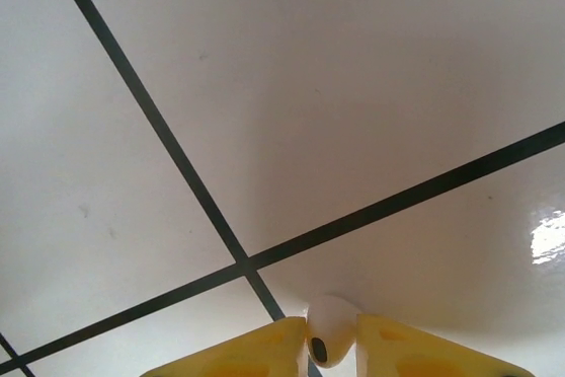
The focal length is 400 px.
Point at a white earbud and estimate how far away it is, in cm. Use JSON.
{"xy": [330, 324], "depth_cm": 9.5}
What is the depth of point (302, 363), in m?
0.079
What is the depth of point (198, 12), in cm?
8.4
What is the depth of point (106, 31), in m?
0.090
